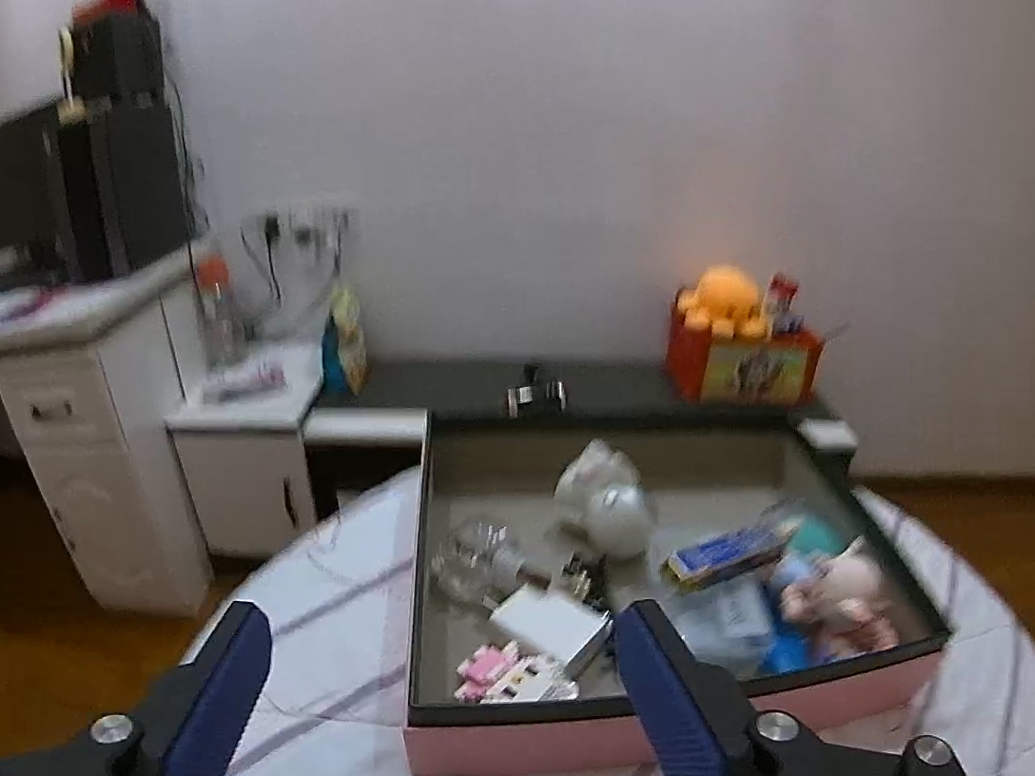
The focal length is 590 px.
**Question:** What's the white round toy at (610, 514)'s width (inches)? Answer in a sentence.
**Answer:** The estimated width of the white round toy at (610, 514) is 1.7 inches.

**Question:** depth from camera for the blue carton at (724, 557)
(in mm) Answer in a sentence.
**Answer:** The range from the camera to the blue carton at (724, 557) is 284 millimeters.

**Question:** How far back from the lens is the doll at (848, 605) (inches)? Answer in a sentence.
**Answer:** The doll at (848, 605) sits 9.4 inches from the camera.

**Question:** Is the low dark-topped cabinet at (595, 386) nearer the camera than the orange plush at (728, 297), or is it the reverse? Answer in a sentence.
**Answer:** Between the low dark-topped cabinet at (595, 386) and the orange plush at (728, 297), the lens is nearest to the orange plush.

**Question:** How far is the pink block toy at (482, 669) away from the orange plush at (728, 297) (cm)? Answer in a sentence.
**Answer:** The Euclidean distance from the pink block toy at (482, 669) to the orange plush at (728, 297) measures 109.6 centimeters.

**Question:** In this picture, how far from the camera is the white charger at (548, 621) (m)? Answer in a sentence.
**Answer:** From the lens, the white charger at (548, 621) is about 0.285 meters away.

